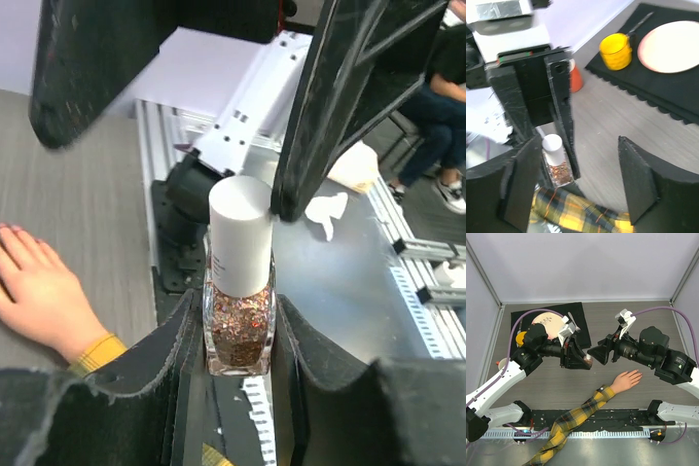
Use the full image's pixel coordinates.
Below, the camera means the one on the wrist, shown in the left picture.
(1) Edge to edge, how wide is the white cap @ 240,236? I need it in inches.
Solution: 0.6 in
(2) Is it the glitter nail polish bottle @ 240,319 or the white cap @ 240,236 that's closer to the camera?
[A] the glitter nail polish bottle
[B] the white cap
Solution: B
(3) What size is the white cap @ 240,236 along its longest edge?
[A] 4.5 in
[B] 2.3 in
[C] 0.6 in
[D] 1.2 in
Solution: D
